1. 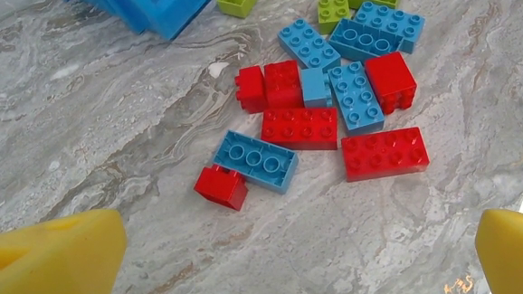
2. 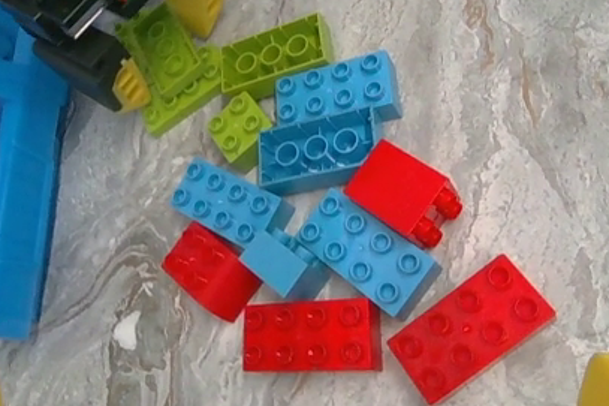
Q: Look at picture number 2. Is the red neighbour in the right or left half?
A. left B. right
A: B
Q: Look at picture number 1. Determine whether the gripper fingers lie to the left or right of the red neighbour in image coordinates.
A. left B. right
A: A
